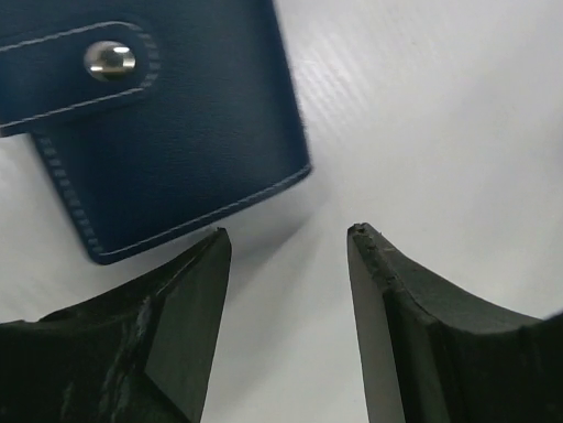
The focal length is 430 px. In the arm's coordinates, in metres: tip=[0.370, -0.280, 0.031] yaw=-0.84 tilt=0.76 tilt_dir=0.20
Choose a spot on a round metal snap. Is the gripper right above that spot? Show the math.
Round metal snap: pixel (109, 61)
Going straight down, the gripper lands at: (272, 224)
Offset right in the picture ≈ -0.051 m
Offset up in the picture ≈ 0.056 m
Picture right, in the arm's axes = (cos(yaw), sin(yaw)) = (cos(-0.84), sin(-0.84)) = (0.667, -0.745)
Picture up, in the arm's axes = (-sin(yaw), cos(yaw)) = (0.745, 0.667)
Move = offset right · picture right + offset up · picture up = -0.051 · (0.667, -0.745) + 0.056 · (0.745, 0.667) = (0.008, 0.075) m
Goal = tip + move = (0.370, -0.280) + (0.008, 0.075) = (0.378, -0.205) m
Distance to move = √(0.008² + 0.075²) = 0.075 m
Lined up (within 0.02 m)? 0.075 ≥ 0.02, so no
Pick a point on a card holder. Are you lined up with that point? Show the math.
Card holder: pixel (131, 52)
Going straight down, the gripper lands at: (272, 224)
Offset right in the picture ≈ -0.046 m
Offset up in the picture ≈ 0.058 m
Picture right, in the arm's axes = (cos(yaw), sin(yaw)) = (cos(-0.84), sin(-0.84)) = (0.667, -0.745)
Picture up, in the arm's axes = (-sin(yaw), cos(yaw)) = (0.745, 0.667)
Move = offset right · picture right + offset up · picture up = -0.046 · (0.667, -0.745) + 0.058 · (0.745, 0.667) = (0.013, 0.073) m
Goal = tip + move = (0.370, -0.280) + (0.013, 0.073) = (0.383, -0.207) m
Distance to move = √(0.013² + 0.073²) = 0.074 m
Lined up (within 0.02 m)? 0.074 ≥ 0.02, so no
